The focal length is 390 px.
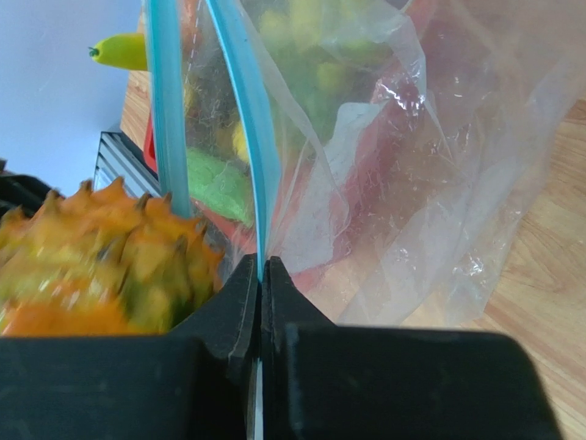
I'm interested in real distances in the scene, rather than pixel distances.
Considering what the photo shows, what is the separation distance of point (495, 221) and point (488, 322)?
75 mm

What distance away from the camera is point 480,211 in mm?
299

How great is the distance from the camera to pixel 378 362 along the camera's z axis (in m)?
0.033

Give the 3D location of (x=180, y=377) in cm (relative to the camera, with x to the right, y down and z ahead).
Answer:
(-1.0, 1.3, 3.3)

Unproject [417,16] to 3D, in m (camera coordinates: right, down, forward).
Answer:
(0.093, -0.152, 0.300)

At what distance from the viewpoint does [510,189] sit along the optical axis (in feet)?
0.936

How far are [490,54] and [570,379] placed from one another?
0.735 feet

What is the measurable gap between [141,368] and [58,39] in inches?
29.16

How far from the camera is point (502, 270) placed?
292mm

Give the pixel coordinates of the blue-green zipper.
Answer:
(245, 120)

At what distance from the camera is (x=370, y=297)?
36.1cm

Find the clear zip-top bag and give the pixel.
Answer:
(423,184)

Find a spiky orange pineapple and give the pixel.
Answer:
(66, 266)

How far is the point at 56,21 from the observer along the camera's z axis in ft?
1.916

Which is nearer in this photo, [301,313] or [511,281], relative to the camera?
[301,313]

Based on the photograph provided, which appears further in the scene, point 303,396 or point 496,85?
point 496,85

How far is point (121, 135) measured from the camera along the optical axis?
718mm

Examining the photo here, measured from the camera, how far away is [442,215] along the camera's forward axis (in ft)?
1.036

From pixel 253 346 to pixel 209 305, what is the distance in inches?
0.62

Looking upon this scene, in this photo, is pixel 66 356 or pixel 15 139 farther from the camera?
pixel 15 139
